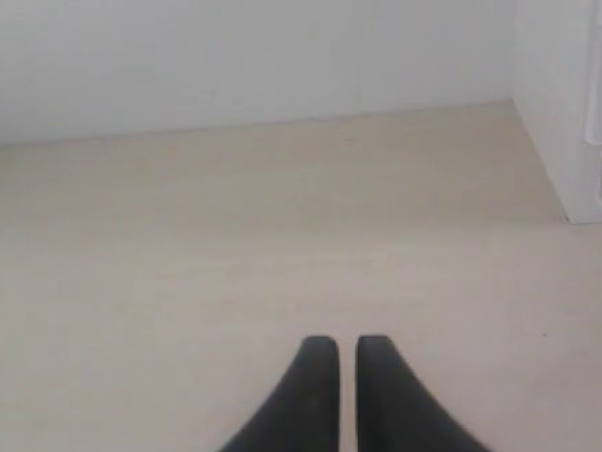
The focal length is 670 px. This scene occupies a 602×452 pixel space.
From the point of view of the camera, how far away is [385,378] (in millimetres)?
97

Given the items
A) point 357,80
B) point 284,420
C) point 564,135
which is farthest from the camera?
point 357,80

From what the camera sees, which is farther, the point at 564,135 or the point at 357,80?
the point at 357,80

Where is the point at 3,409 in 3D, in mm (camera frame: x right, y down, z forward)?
(-168, 104, 396)

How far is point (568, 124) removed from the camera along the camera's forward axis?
1.500 feet

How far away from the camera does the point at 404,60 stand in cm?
64.2

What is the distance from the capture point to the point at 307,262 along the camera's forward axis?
474mm

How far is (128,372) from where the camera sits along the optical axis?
405 mm

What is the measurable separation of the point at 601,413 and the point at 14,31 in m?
0.610

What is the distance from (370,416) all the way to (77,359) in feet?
1.180

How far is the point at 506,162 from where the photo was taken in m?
0.556

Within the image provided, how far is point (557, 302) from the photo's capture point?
0.398 meters

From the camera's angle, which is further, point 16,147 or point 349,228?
point 16,147

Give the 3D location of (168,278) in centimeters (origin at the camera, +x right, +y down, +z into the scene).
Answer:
(-9.3, 3.7, 48.1)

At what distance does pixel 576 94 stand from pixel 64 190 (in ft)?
1.457

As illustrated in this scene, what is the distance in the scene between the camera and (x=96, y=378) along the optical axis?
40.6 centimetres

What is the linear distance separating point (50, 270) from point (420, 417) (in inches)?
18.70

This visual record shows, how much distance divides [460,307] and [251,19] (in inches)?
14.28

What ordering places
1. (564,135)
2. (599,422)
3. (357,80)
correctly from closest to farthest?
1. (599,422)
2. (564,135)
3. (357,80)

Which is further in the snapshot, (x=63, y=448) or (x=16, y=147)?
(x=16, y=147)

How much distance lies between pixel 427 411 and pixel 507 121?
0.577 meters

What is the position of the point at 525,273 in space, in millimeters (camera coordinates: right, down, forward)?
(146, 31, 427)

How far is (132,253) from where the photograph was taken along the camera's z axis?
51.9 centimetres
